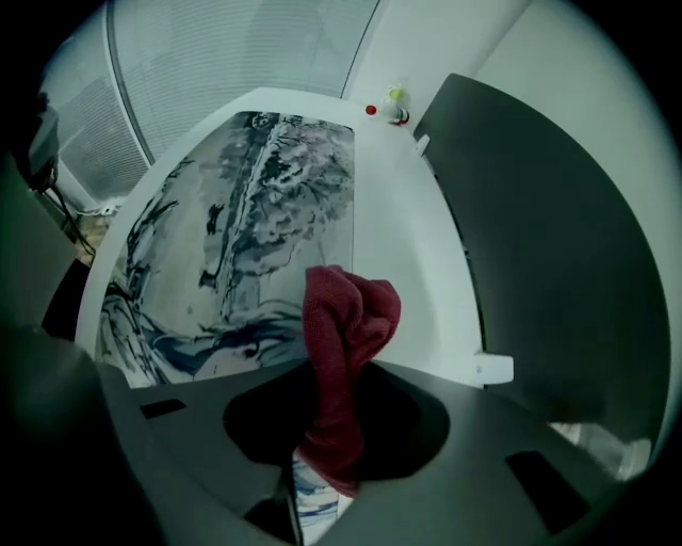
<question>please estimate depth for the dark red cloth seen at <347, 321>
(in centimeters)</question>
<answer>9.3 cm</answer>
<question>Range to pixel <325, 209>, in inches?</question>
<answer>7.9 in</answer>
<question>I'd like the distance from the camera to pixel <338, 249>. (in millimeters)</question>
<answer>185 mm</answer>
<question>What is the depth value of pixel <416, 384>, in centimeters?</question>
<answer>6.2 cm</answer>
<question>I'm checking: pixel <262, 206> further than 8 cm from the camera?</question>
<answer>yep</answer>
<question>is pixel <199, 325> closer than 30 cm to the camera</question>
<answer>yep</answer>
